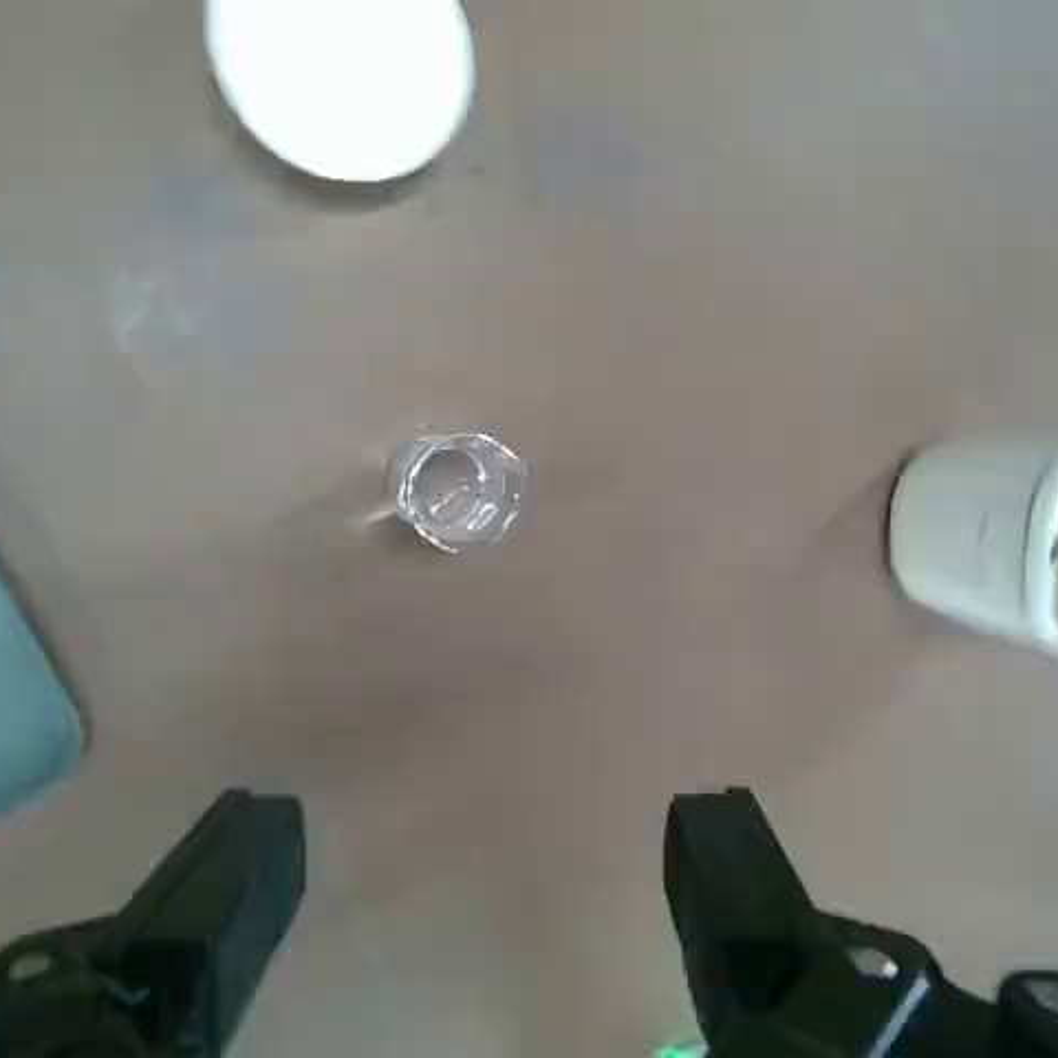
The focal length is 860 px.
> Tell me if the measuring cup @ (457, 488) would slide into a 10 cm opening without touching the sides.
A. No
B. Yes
B
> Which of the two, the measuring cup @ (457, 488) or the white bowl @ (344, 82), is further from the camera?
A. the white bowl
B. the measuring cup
B
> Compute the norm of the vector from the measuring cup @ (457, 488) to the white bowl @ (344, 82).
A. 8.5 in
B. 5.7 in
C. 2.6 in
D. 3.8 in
A
